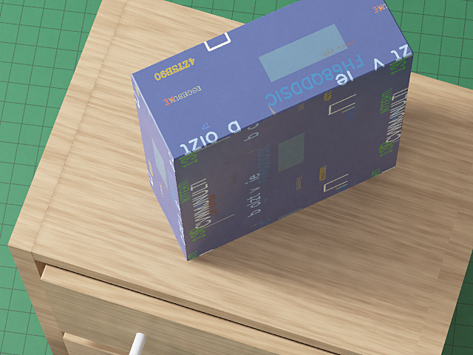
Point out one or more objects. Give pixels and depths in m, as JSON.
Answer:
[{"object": "box", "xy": [273, 117], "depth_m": 1.168}]

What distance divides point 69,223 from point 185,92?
21.7 cm

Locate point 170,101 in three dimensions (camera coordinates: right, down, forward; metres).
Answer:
(-0.040, -0.046, 1.170)

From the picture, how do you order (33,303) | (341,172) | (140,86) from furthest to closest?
(33,303) > (341,172) > (140,86)

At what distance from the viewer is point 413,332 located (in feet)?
4.33

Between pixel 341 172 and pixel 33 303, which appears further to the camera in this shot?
pixel 33 303

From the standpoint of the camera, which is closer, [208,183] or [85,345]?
[208,183]

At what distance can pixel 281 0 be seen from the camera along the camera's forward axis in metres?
1.77

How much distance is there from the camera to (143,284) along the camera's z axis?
1337 mm

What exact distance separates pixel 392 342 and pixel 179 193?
0.670ft

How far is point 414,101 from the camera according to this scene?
4.527 feet

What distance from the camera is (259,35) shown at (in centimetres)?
118.4

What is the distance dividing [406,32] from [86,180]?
0.48m

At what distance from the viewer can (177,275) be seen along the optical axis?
52.69 inches

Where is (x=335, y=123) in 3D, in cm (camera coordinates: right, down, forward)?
(6.2, -3.4, 122.7)

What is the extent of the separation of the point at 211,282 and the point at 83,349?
0.705 ft

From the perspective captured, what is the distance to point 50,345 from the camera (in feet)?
5.22

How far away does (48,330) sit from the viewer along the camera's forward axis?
1545 mm
